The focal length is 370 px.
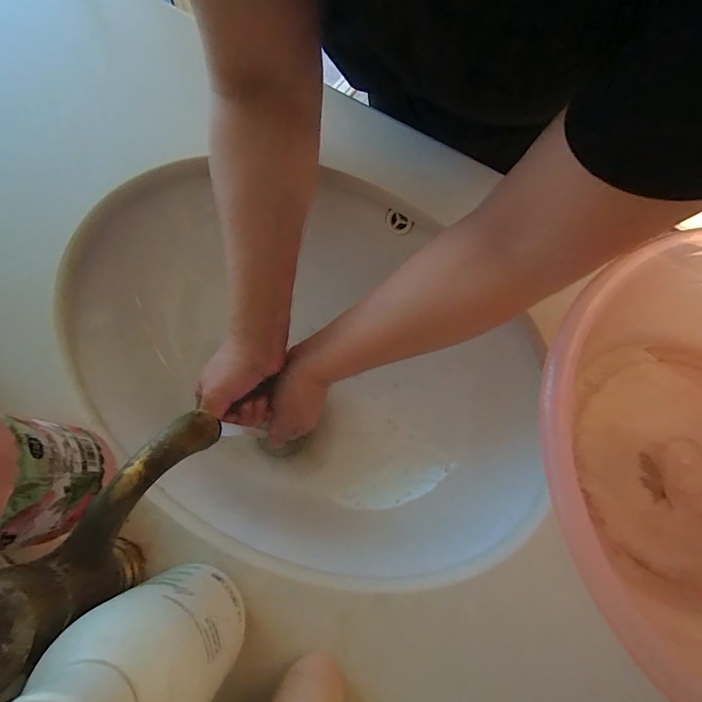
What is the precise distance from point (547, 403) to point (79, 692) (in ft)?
0.808

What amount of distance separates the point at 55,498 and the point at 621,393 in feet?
1.371

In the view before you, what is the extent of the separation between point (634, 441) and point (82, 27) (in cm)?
99.9

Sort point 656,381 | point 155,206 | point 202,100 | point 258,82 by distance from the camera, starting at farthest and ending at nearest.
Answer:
point 202,100
point 155,206
point 656,381
point 258,82

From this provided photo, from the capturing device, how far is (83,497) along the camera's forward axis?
253 millimetres

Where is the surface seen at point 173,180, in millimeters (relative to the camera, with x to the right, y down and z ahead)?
(-196, -188, 414)

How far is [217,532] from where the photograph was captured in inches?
11.03

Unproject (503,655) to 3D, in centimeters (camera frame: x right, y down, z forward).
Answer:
(12.2, 24.3, 29.9)

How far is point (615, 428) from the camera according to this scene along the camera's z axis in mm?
305

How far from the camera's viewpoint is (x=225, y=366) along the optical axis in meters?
0.336

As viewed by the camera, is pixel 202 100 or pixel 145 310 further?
pixel 202 100

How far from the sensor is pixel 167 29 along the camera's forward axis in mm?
774

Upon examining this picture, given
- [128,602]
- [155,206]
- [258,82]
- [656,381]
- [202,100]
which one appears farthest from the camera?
[202,100]

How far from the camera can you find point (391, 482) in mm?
418

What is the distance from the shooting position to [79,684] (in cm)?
13.8

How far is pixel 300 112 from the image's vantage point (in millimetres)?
309

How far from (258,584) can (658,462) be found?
0.319m

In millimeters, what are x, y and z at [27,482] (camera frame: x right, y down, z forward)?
(-177, 72, 205)

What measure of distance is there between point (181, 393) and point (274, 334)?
16.5 centimetres

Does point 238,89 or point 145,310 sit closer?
point 238,89

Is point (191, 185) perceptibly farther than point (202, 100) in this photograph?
No

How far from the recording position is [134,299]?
0.401m

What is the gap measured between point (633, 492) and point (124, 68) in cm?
102.3
